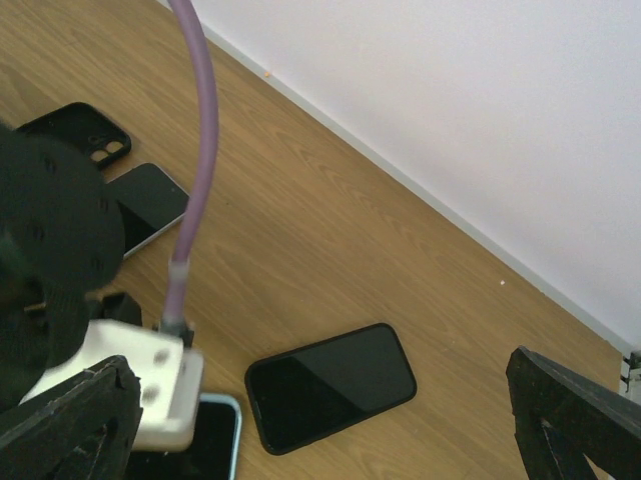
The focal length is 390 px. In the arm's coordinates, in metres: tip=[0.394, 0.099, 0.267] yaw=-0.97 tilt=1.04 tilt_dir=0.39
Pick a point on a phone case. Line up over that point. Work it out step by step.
Phone case: pixel (76, 124)
Spot straight below the gripper: (220, 445)
Gap right in the image ≈ -0.177 m
Gap up in the image ≈ 0.284 m
Image right, in the arm's axes = (cos(yaw), sin(yaw)) = (cos(-0.97), sin(-0.97)) = (0.565, -0.825)
Image up, in the arm's axes = (-sin(yaw), cos(yaw)) = (0.825, 0.565)
Move = gap right · image right + gap up · image up = -0.177 · (0.565, -0.825) + 0.284 · (0.825, 0.565) = (0.134, 0.306) m
Target = tip + move = (0.394, 0.099) + (0.134, 0.306) = (0.528, 0.405) m
Distance to move = √(0.134² + 0.306²) = 0.334 m
Lined up before the move (within 0.02 m)? 0.334 ≥ 0.02, so no
